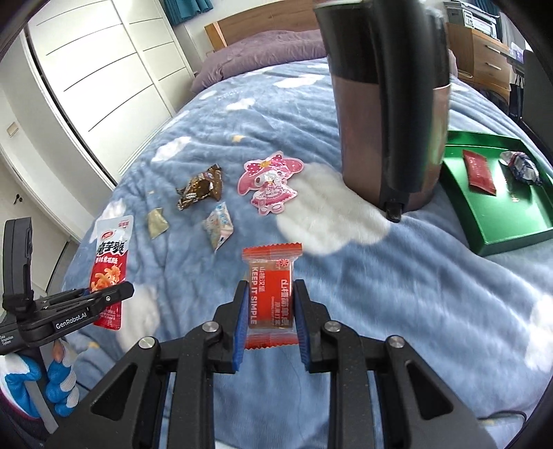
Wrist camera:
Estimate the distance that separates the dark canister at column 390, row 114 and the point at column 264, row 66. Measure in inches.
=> 46.1 inches
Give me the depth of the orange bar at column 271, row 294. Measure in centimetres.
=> 10.8 centimetres
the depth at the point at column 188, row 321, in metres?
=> 0.222 metres
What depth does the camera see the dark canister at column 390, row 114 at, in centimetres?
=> 10.2 centimetres
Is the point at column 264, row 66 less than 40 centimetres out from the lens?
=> No
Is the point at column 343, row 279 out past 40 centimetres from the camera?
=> No
